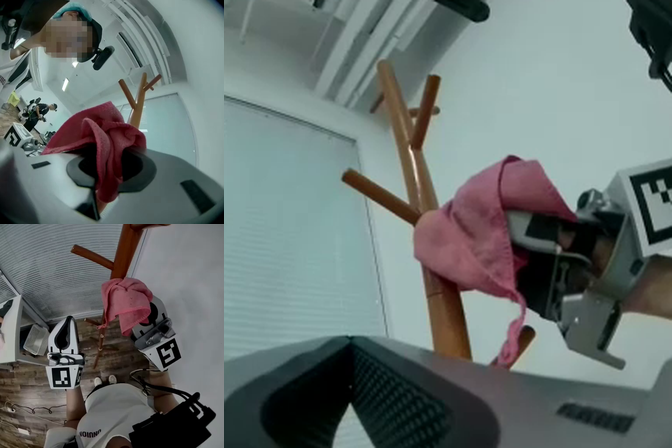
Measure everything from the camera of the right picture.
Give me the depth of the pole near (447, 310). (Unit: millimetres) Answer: Maybe 178 millimetres.
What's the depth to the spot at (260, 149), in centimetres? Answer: 66.5 centimetres.
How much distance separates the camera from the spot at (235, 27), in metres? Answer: About 0.814 metres from the camera.
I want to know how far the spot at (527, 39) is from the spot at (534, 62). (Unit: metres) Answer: They're about 0.147 metres apart.
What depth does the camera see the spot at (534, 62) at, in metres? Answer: It's roughly 0.914 metres from the lens.
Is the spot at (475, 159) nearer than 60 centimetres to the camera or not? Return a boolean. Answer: False
